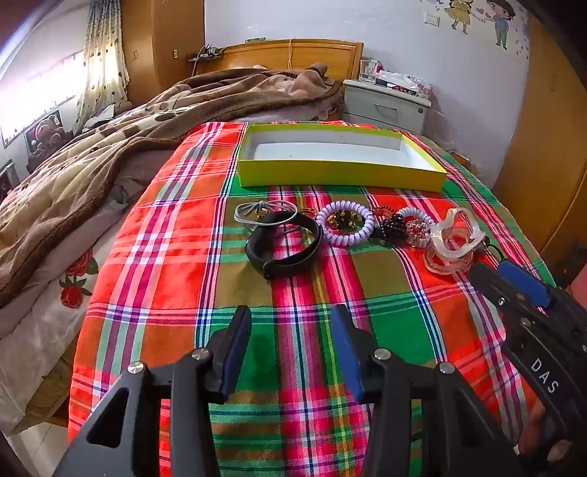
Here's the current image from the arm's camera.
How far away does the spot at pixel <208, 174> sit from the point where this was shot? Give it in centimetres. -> 27.5cm.
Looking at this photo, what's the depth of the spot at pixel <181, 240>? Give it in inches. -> Looks like 7.5in.
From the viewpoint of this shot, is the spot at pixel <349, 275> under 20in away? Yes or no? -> yes
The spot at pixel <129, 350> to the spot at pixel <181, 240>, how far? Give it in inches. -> Straight line: 4.3in.
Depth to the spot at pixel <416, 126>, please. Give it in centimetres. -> That's 77.0cm.
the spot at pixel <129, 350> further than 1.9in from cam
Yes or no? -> yes
